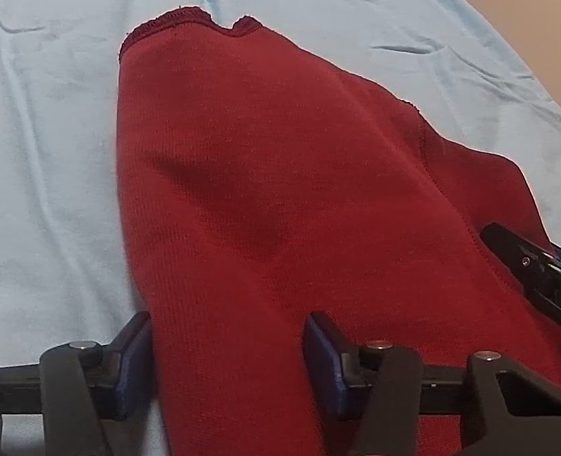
the surface at [218, 67] vs the surface at [135, 225], which is further away
Answer:
The surface at [218, 67]
Now find how far the surface at [218, 67] is from the surface at [146, 125]. (in cm) No need to be exact.
Answer:
4 cm
Which of the two, the surface at [17, 230] or the surface at [551, 51], is further from the camera?
Answer:
The surface at [551, 51]
Seen from the camera, which is farther off, the surface at [146, 125] or the surface at [6, 221]?
Answer:
The surface at [146, 125]
